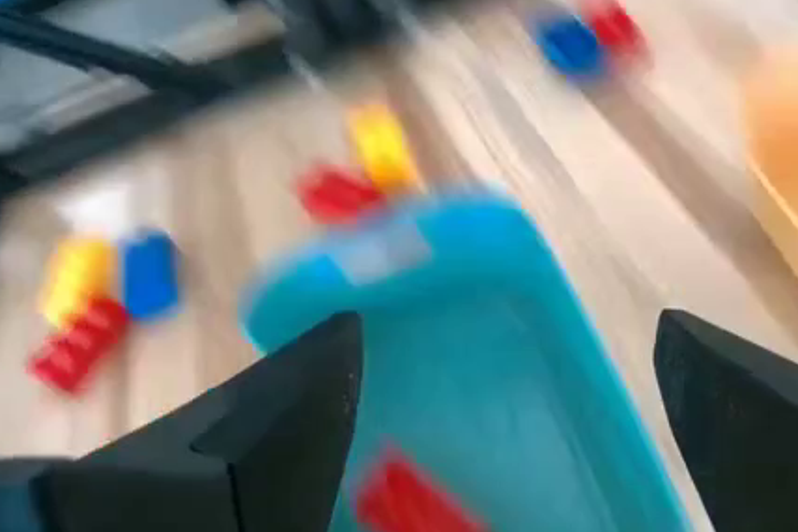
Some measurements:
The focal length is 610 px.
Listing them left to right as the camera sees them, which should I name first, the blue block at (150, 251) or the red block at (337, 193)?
the blue block
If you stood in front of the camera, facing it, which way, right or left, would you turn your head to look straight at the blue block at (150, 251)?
right
